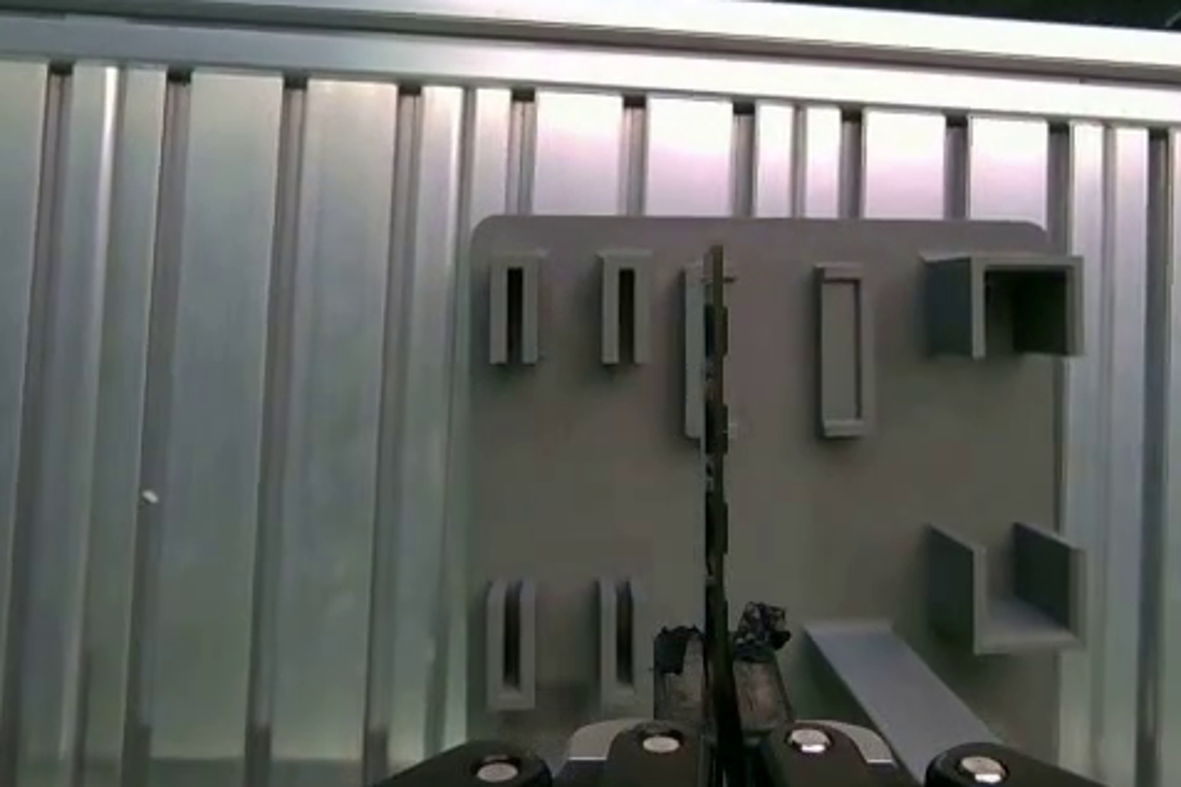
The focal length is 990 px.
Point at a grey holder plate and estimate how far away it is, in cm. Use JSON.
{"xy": [892, 392], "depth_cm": 34.7}
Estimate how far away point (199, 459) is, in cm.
33.2
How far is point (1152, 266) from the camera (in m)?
0.366
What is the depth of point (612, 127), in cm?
34.8
